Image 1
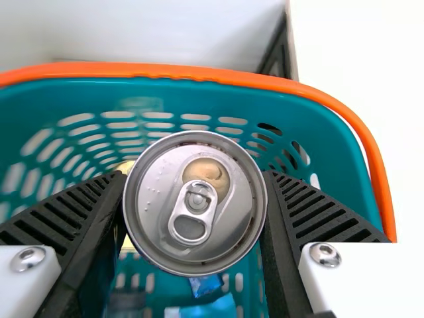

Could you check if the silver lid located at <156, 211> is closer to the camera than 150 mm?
yes
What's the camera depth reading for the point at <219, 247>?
Roughly 99 mm.
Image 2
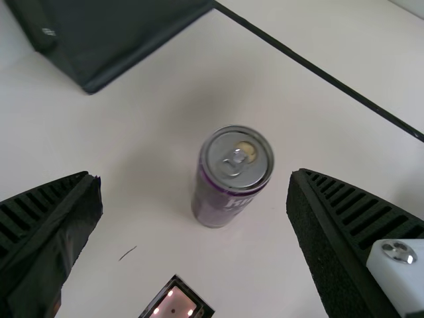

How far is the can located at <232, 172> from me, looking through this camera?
Roughly 200 mm from the viewpoint.
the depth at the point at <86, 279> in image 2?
The depth is 275 mm.
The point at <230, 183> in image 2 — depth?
I'd estimate 197 mm.
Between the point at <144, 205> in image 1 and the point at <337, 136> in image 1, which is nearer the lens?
The point at <144, 205> in image 1 is closer.
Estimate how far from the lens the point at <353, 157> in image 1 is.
About 172 mm from the camera.
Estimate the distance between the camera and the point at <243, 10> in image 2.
Its depth is about 471 mm.
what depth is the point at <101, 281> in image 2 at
Its depth is about 276 mm.
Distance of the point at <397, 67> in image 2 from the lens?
It's roughly 468 mm from the lens.
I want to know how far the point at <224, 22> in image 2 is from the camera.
The depth is 453 mm.
